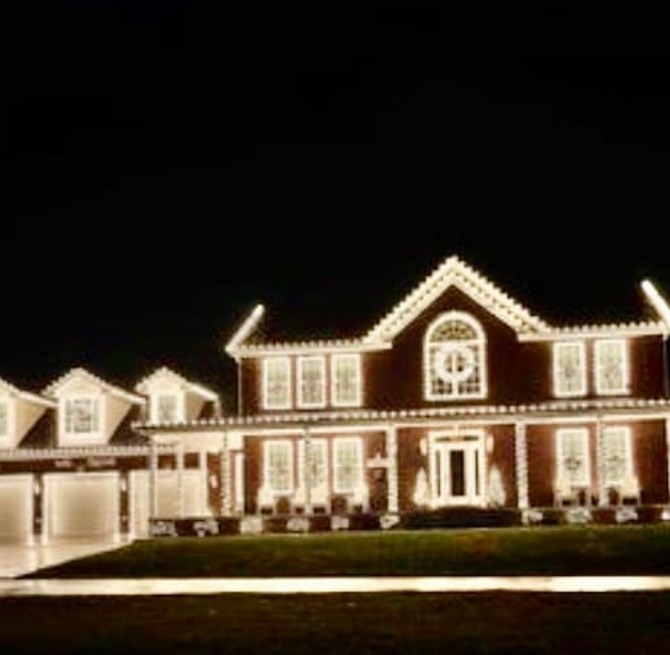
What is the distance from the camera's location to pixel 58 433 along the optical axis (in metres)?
47.2

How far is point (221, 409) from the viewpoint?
5000 cm

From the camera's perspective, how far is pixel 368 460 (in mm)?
40667

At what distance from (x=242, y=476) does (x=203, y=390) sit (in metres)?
7.06

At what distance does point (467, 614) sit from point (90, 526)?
3266 cm

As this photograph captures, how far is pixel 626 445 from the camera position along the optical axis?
128ft

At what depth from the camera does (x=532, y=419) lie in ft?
126

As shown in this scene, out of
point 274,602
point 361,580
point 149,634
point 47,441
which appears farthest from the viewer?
point 47,441

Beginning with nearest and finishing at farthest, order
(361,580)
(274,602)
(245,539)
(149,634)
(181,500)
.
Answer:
(149,634) → (274,602) → (361,580) → (245,539) → (181,500)

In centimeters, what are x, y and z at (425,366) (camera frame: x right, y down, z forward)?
(294, 128, 4030)

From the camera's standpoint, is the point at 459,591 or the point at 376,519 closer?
the point at 459,591

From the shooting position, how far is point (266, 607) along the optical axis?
18685mm

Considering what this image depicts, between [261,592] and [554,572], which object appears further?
[554,572]

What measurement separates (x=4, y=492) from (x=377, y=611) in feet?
109

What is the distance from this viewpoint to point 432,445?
132 feet

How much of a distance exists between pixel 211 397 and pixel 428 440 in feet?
38.1

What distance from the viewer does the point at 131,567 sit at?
2923 centimetres

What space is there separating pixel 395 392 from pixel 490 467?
390 centimetres

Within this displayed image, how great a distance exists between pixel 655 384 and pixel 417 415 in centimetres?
750

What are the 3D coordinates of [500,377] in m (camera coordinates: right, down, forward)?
(5.29, 1.60, 39.66)

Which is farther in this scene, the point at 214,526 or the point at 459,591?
the point at 214,526

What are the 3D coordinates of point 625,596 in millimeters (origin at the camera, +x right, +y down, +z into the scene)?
(4442, 4124, 18907)

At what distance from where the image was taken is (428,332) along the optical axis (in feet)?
132
